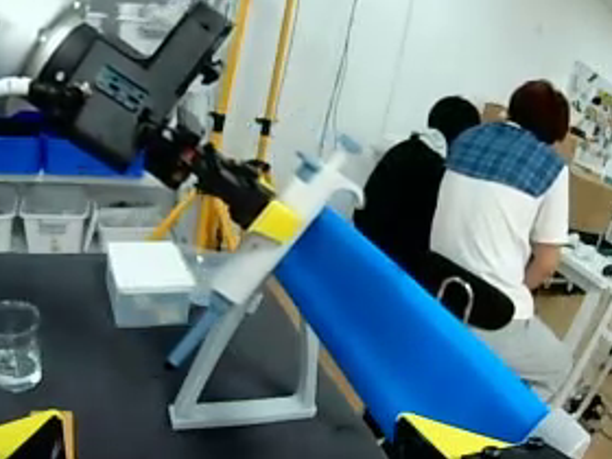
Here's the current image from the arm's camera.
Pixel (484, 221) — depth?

1153 mm

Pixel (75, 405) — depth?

419 mm

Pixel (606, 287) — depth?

1359 mm

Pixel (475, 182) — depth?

1193 mm

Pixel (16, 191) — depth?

1834 mm

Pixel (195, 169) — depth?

264 mm

